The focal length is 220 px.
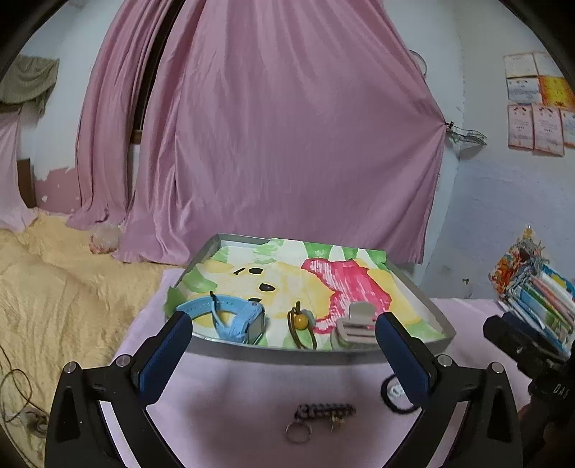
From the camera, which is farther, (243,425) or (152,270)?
(152,270)

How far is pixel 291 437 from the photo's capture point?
12.6cm

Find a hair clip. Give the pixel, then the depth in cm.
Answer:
(354, 325), 22.3 cm

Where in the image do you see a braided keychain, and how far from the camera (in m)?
(322, 413), 0.145 m

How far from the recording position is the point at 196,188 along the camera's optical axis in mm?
851

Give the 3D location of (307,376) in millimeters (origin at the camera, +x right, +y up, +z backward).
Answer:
(22, -119, -187)

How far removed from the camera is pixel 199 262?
0.31 m

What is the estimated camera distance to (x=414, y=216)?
1.07m

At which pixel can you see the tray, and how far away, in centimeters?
(287, 355), 18.2 centimeters

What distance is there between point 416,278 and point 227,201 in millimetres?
1301

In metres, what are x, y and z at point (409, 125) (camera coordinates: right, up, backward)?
(0.648, 0.654, -0.880)

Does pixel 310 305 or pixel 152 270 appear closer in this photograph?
pixel 310 305

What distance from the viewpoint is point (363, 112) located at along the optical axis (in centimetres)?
86.4

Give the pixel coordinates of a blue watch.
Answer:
(233,316)

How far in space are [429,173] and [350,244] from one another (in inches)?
24.77

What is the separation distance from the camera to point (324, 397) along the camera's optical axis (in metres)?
0.17

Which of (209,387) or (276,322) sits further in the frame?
(276,322)

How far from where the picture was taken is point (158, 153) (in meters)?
0.80

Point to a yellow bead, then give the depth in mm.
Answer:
(300, 323), 238 mm

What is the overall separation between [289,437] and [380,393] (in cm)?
10.2

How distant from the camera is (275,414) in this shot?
144 millimetres

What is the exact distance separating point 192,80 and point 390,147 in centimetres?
99.0
